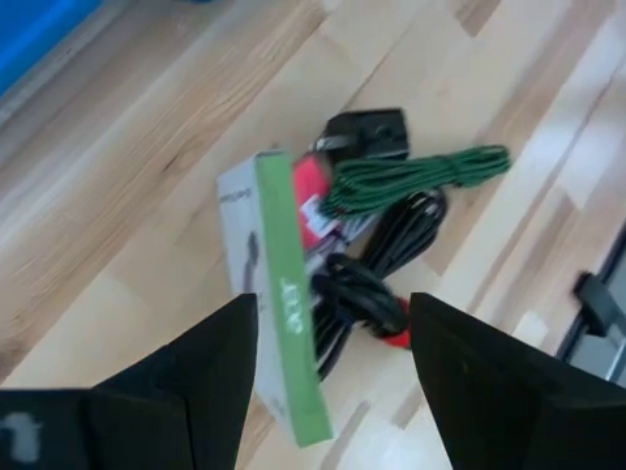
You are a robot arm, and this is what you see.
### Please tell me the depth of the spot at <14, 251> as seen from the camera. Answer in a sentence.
The estimated depth of the spot at <14, 251> from the camera is 19.3 cm.

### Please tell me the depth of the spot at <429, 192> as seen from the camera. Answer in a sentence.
The estimated depth of the spot at <429, 192> from the camera is 27.4 cm.

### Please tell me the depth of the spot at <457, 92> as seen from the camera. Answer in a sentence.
The estimated depth of the spot at <457, 92> from the camera is 31.1 cm.

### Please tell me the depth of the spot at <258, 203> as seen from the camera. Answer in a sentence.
The estimated depth of the spot at <258, 203> from the camera is 15.9 cm.

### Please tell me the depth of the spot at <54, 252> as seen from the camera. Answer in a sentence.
The estimated depth of the spot at <54, 252> from the camera is 20.0 cm.

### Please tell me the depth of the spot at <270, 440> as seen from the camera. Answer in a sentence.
The estimated depth of the spot at <270, 440> from the camera is 25.1 cm.

